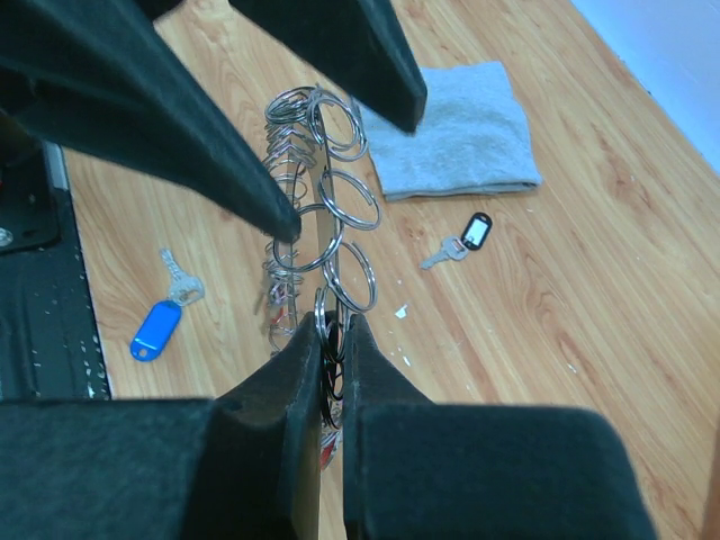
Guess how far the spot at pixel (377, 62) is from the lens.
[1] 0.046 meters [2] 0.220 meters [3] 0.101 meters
3

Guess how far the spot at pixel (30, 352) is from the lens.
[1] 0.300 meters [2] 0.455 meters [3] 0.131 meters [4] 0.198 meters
1

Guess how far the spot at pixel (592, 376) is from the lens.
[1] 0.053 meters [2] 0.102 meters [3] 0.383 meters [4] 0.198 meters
3

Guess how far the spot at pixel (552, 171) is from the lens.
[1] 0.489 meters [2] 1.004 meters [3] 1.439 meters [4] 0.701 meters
1

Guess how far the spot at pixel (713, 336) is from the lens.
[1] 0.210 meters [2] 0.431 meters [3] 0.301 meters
2

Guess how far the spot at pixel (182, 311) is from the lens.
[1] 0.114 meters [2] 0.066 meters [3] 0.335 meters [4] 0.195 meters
3

